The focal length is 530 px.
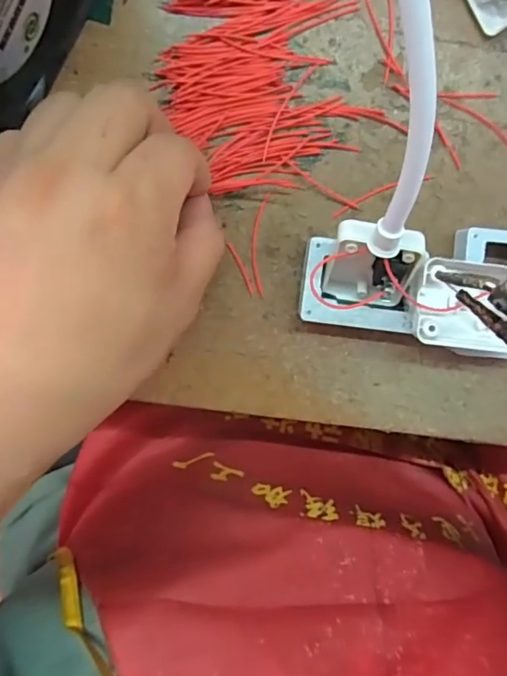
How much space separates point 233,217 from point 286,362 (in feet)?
0.248

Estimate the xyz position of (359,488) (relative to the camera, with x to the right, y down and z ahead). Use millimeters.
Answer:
(64, 88, 325)

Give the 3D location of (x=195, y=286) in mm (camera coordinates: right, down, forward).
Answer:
(-22, -21, 208)

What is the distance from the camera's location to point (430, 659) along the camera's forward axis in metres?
0.234

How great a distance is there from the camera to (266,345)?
263mm

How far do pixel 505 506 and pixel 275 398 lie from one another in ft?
0.683

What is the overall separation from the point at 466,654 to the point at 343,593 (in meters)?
0.058

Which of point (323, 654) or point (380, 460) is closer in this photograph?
point (323, 654)

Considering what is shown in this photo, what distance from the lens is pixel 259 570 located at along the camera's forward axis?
0.267m

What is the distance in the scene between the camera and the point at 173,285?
0.191 m

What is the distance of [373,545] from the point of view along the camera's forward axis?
0.274 metres

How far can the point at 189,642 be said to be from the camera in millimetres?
249

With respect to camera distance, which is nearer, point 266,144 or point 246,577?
point 266,144

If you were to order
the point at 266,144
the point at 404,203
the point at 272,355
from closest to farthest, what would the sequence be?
the point at 404,203 < the point at 266,144 < the point at 272,355

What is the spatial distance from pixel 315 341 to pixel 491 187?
0.116 metres

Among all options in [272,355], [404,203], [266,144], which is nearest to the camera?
[404,203]

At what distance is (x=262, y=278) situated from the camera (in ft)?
0.843

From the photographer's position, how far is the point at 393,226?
0.196 m

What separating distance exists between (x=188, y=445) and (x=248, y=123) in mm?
211

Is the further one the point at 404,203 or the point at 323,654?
the point at 323,654

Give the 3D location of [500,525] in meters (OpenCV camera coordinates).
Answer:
(0.168, 0.124, 0.365)

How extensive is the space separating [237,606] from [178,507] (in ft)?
0.231

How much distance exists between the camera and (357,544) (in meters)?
0.273
